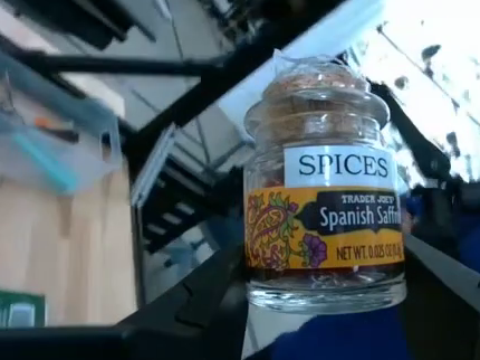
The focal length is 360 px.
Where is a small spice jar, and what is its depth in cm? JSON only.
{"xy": [322, 205], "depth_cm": 7.3}
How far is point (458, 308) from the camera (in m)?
0.066
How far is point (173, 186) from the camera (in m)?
0.717
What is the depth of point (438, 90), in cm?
402.7
